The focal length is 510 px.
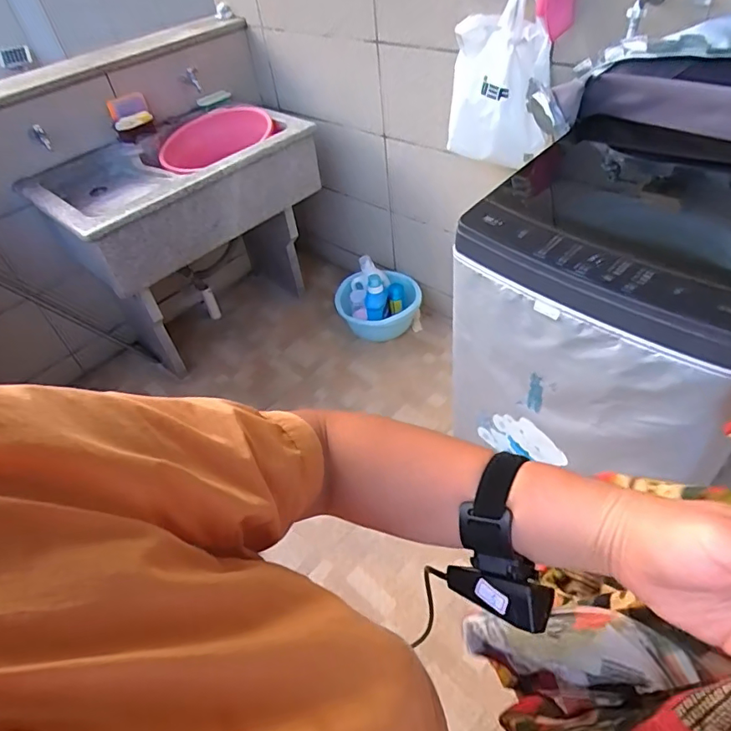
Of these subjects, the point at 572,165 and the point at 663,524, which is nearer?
the point at 663,524

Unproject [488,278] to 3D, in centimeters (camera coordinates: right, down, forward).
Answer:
(24.3, -17.0, 100.0)

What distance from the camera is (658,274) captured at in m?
0.817

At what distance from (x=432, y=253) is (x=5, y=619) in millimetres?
2098

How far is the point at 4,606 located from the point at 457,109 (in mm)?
1598

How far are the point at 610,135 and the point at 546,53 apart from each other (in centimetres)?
30.3

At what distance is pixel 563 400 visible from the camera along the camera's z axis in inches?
40.70

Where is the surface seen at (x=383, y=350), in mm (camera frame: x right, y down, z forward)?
(75, -65, 2122)

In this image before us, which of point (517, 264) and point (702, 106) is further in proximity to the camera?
point (702, 106)

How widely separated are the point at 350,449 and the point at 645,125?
3.753 feet

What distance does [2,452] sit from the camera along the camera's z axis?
19.4 cm

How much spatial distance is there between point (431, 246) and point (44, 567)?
2055 millimetres

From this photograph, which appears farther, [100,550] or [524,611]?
[524,611]

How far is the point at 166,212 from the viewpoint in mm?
1487

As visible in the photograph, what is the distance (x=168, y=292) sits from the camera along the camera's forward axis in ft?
7.033

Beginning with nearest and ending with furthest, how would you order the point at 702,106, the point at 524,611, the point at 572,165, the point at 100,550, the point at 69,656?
the point at 69,656 → the point at 100,550 → the point at 524,611 → the point at 702,106 → the point at 572,165

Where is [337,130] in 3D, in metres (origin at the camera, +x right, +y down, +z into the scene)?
(-0.103, -0.868, 1.875)

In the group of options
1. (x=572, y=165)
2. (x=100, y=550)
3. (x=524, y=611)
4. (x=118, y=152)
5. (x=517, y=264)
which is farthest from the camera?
(x=118, y=152)

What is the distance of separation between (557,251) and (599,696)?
2.297 feet

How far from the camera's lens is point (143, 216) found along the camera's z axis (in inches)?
56.75

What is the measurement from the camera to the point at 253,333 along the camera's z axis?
232.6 cm

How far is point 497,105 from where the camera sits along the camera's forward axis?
133.2 centimetres

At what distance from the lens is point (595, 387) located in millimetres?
936
